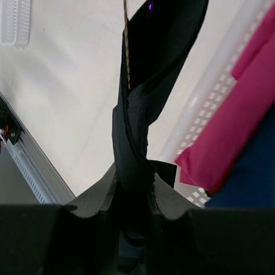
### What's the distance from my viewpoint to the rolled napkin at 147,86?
9.0 cm

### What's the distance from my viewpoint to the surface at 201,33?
33.6 cm

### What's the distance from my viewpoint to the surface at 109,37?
44.5 cm

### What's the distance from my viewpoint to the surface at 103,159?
47.0 cm

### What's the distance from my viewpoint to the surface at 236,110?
21.9 cm

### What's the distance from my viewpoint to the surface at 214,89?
23.4 cm

